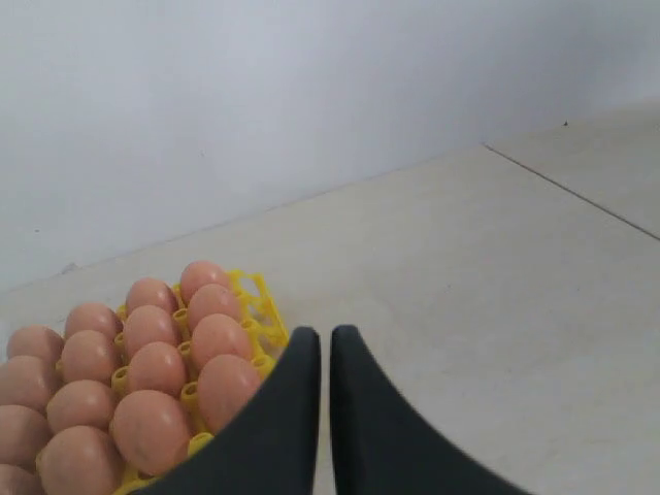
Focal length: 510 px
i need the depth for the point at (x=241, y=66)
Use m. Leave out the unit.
0.606
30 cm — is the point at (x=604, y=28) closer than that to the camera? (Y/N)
N.
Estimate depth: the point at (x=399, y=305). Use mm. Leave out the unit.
443
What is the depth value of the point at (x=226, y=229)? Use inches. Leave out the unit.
26.2
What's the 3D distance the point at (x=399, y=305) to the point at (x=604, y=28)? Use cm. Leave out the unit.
52.0
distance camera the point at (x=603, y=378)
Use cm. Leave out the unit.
33.4
